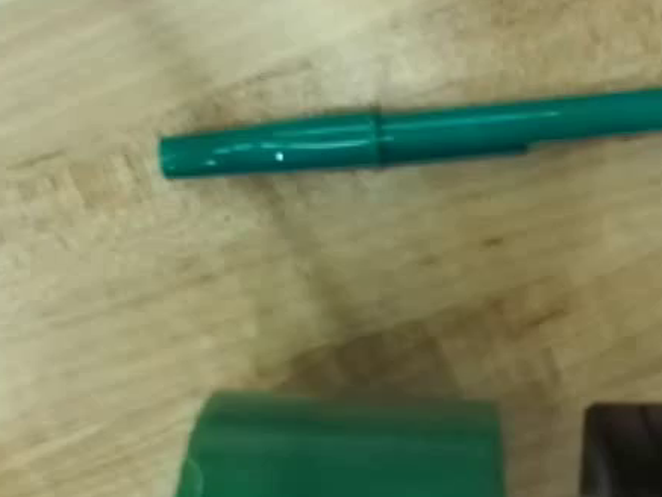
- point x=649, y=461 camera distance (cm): 14.1
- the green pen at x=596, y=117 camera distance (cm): 19.7
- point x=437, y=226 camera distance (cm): 21.2
